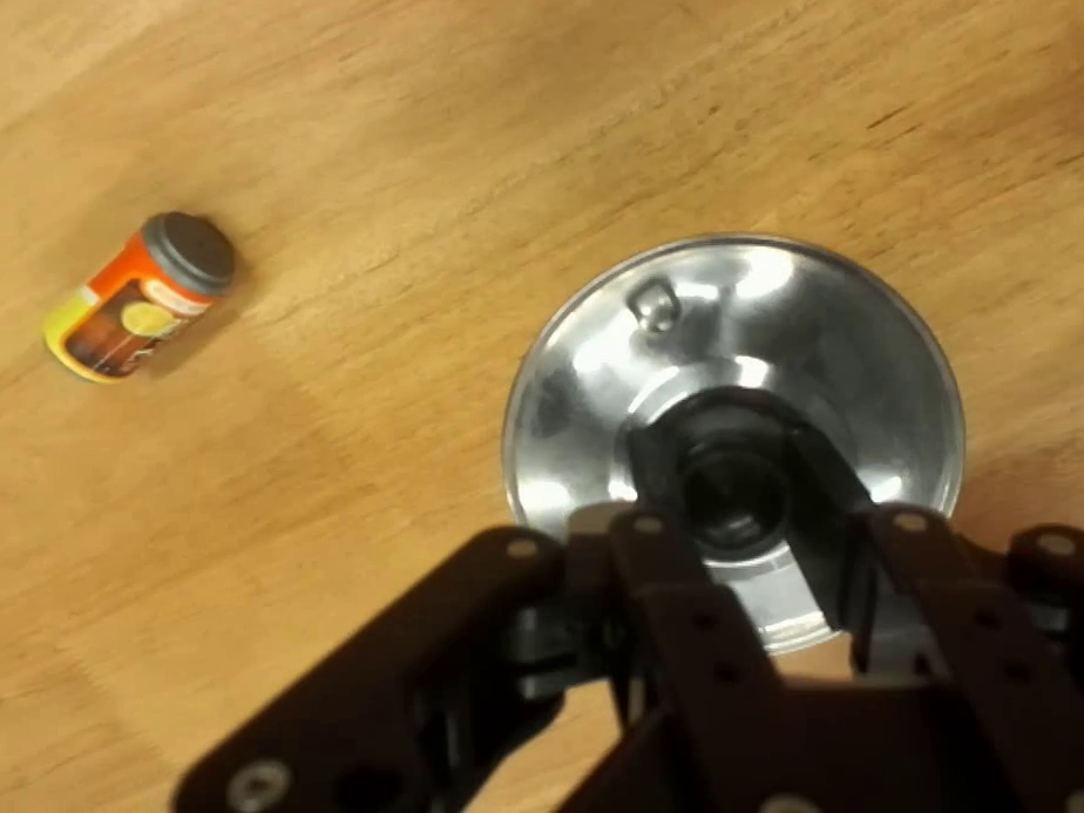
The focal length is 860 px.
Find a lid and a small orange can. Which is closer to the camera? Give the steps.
Lid: at (730, 310), depth: about 16.2 cm
Small orange can: at (162, 280), depth: about 24.0 cm
Depths: 16.2 < 24.0
Closer: lid
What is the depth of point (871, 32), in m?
0.229
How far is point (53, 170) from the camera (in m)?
0.259
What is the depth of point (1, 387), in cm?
29.0
